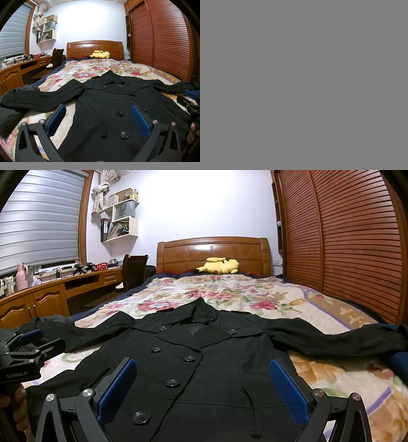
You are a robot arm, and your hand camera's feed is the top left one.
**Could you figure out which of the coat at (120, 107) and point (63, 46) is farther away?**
point (63, 46)

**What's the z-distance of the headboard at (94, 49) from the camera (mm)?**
~1738 mm

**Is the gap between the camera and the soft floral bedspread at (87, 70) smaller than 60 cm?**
no

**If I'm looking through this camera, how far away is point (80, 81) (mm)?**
~545 mm

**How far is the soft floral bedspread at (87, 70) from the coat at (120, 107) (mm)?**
~699 mm

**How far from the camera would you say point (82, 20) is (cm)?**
~147.8 cm

